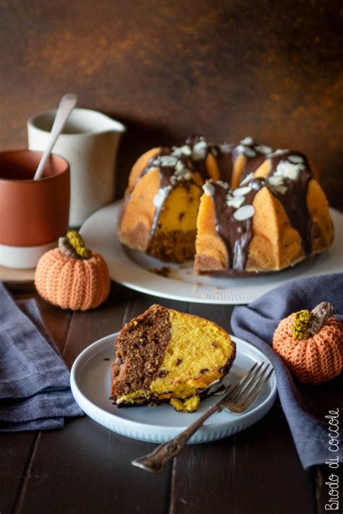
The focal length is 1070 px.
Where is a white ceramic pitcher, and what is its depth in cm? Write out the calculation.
Pixel: (82, 156)
Opposite edges: (55, 110), (100, 207)
Apparent size = √((100 - 55)² + (207 - 110)²) = 107 px
True size ≈ 12.5 cm
Distance = focal length · true size / apparent size = 1070 · 12.5 / 107 = 125.0 cm
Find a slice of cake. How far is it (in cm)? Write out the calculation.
Pixel: (168, 358)
Opposite edges: (111, 376), (231, 341)
Apparent size = √((231 - 111)² + (376 - 341)²) = 125 px
True size ≈ 10.2 cm
Distance = focal length · true size / apparent size = 1070 · 10.2 / 125 = 87.3 cm
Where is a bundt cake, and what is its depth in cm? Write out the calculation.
Pixel: (227, 207)
Opposite edges: (124, 199), (328, 214)
Apparent size = √((328 - 124)² + (214 - 199)²) = 205 px
True size ≈ 21.9 cm
Distance = focal length · true size / apparent size = 1070 · 21.9 / 205 = 114.3 cm
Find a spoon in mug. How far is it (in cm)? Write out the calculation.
Pixel: (56, 129)
Opposite edges: (35, 179), (72, 93)
Apparent size = √((72 - 35)² + (179 - 93)²) = 94 px
True size ≈ 10.0 cm
Distance = focal length · true size / apparent size = 1070 · 10.0 / 94 = 113.8 cm
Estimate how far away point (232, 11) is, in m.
1.232
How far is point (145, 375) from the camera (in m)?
0.857
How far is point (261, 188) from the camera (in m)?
1.103
